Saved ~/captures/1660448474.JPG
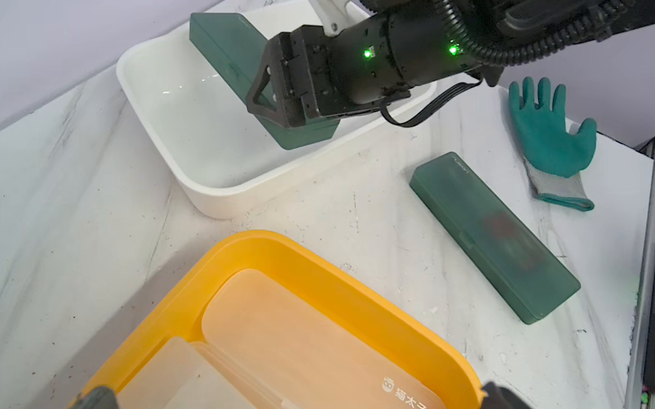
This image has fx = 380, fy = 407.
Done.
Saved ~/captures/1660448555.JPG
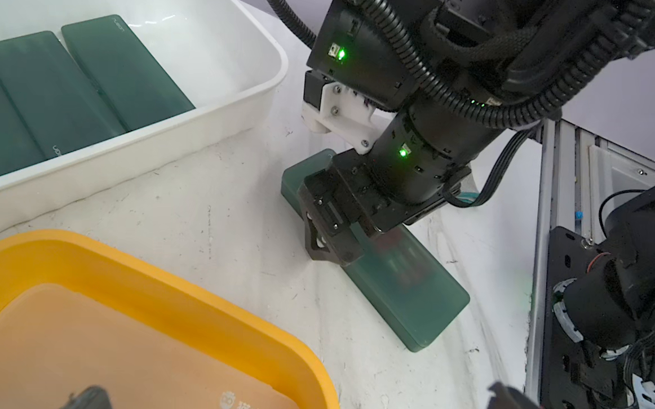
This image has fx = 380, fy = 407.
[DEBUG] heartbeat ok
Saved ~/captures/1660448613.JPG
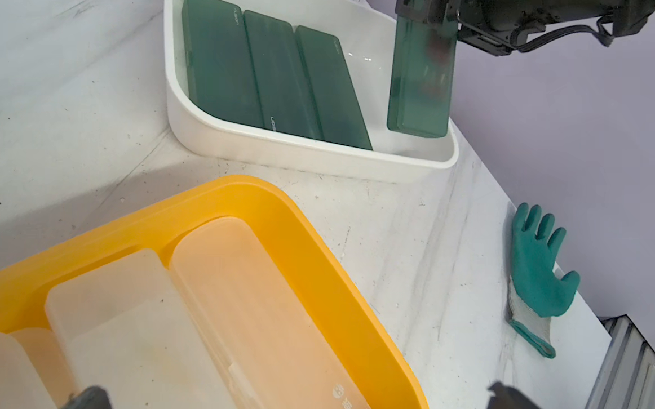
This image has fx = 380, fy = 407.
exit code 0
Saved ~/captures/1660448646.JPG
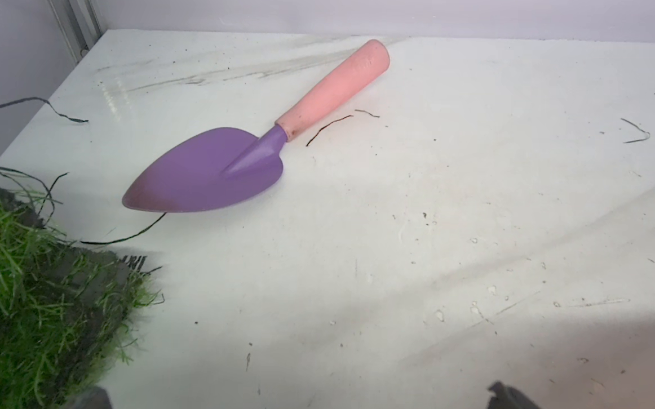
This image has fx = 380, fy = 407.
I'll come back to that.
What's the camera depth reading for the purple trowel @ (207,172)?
9.6in
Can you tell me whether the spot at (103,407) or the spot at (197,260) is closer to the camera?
the spot at (103,407)
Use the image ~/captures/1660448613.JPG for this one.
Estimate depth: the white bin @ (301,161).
15.6in
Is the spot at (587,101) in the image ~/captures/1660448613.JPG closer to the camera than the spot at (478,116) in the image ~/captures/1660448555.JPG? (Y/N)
N
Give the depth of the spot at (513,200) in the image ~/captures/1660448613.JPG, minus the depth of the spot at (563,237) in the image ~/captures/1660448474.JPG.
8.8in
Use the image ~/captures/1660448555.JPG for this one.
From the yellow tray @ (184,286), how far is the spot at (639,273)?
12.6in
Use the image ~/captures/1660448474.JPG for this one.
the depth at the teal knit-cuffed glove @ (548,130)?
22.0in
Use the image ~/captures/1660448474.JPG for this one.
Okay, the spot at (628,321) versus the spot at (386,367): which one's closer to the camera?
the spot at (386,367)
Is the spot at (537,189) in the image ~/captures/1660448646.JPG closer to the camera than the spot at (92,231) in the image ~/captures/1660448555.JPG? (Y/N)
Y
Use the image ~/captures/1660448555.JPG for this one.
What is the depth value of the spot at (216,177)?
15.2in
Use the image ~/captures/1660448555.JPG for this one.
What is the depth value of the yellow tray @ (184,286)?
9.6in
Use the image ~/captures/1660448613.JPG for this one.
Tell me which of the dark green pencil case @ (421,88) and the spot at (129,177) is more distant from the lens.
the dark green pencil case @ (421,88)
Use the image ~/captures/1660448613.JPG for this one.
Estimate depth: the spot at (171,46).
12.6in
